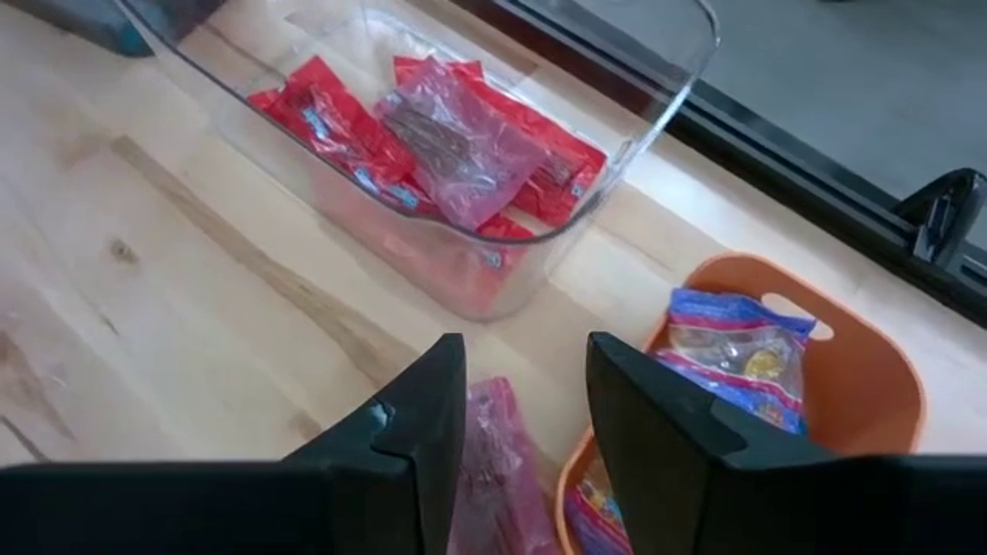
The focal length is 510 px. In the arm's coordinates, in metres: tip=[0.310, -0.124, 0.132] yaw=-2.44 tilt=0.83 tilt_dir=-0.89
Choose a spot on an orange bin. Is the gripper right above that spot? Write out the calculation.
Orange bin: at (865, 398)
Going straight down, the gripper lands at: (505, 451)
Gap right in the image: about 0.158 m
Gap up in the image: about 0.020 m
Image right, in the arm's axes = (cos(yaw), sin(yaw)) = (cos(-2.44), sin(-2.44)) = (-0.764, -0.645)
Image up, in the arm's axes = (-sin(yaw), cos(yaw)) = (0.645, -0.764)
Move = gap right * image right + gap up * image up = 0.158 * (-0.764, -0.645) + 0.020 * (0.645, -0.764) = (-0.108, -0.117) m
Target = tip + move = (0.310, -0.124) + (-0.108, -0.117) = (0.202, -0.241) m
Length of the move = sqrt((-0.108)^2 + (-0.117)^2) = 0.159 m
Lined up (within 0.02 m)? 0.159 >= 0.02, so no
